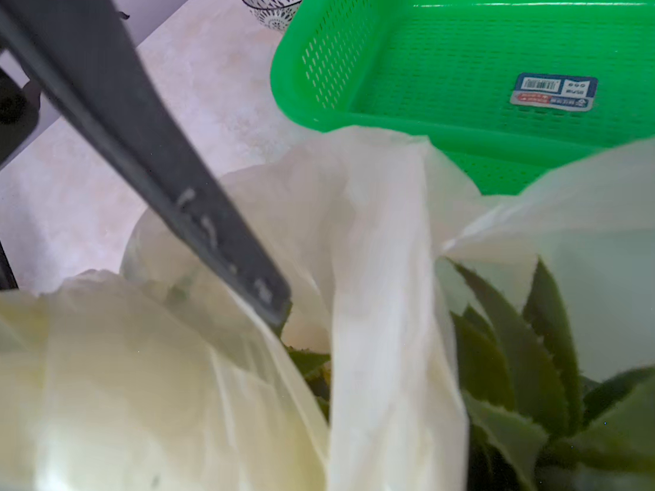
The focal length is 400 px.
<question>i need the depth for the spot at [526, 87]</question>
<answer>15.2 inches</answer>
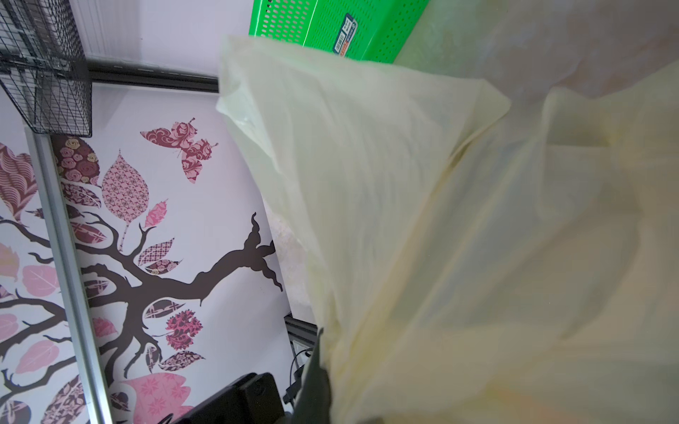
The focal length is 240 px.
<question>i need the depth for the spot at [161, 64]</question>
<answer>25.1 inches</answer>
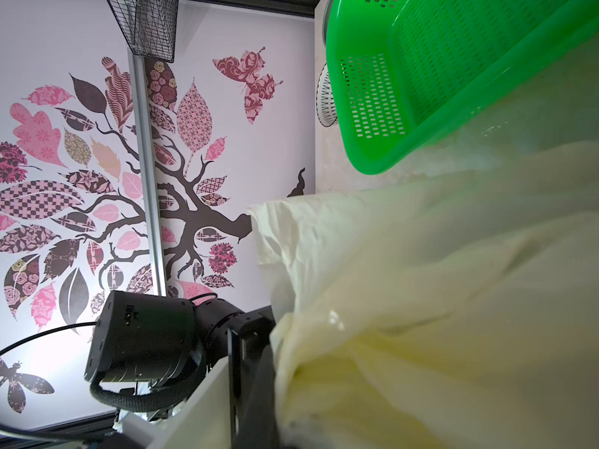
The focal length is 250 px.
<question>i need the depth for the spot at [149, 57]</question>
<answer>21.4 inches</answer>
